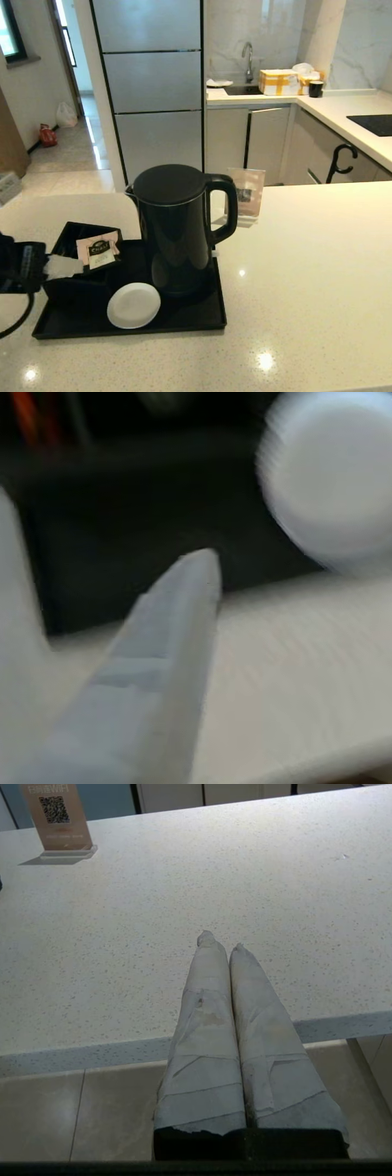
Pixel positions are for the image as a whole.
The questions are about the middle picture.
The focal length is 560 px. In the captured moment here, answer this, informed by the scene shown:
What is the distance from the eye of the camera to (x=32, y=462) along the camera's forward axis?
245 millimetres

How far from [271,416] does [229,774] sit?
20.8cm

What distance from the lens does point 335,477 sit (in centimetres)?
32.6

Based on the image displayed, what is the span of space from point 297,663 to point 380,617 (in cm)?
5.9

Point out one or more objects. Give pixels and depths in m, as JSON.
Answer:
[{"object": "blurry white disc", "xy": [357, 469], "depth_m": 0.327}]

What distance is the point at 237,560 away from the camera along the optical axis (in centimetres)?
32.7

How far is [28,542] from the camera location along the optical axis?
32.0 centimetres

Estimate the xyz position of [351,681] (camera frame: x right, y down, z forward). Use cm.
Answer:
(9.3, 5.7, 32.7)

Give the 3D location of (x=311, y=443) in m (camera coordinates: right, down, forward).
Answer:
(0.068, -0.085, 0.327)

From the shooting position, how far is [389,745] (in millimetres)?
327

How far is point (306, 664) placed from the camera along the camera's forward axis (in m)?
0.33

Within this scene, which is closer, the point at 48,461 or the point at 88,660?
the point at 48,461

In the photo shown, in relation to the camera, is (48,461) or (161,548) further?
(161,548)

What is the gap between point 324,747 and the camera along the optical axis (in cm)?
32.6

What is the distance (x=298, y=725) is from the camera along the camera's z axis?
32.6cm

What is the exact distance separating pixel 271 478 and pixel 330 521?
42 millimetres

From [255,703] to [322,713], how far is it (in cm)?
4.1
